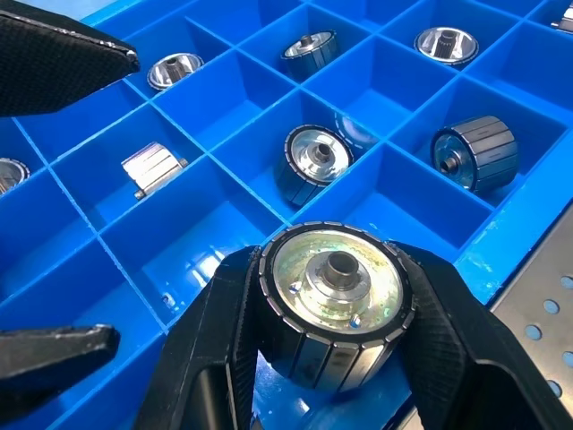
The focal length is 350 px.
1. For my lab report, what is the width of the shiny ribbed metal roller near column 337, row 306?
~3.3 cm.
